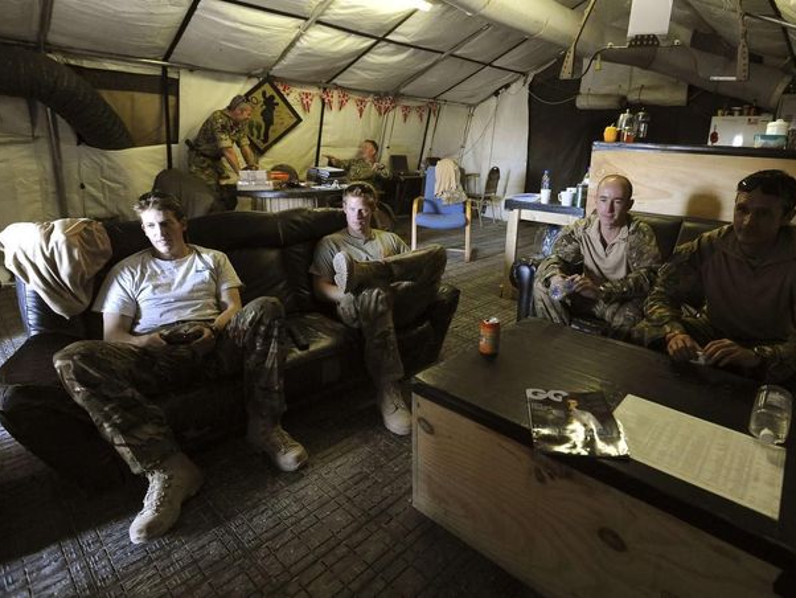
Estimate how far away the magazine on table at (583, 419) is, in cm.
118.2
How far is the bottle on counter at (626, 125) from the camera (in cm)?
299.0
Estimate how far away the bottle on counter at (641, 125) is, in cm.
313.2
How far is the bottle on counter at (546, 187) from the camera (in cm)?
363.1
